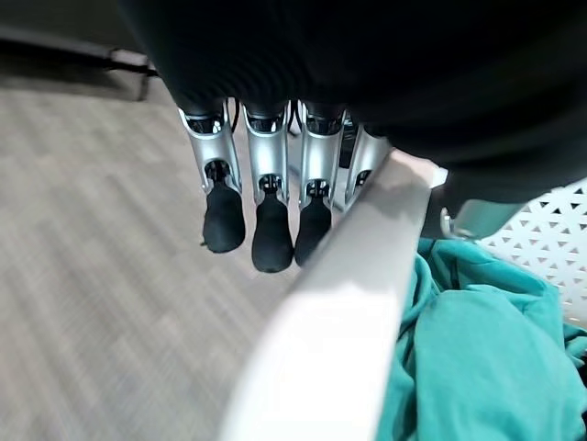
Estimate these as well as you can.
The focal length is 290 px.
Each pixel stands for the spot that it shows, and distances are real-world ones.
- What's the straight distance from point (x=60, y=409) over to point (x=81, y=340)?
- Looks like 13.2 cm.
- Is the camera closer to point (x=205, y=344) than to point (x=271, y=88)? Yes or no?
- no
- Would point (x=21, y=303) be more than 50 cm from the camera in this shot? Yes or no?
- yes
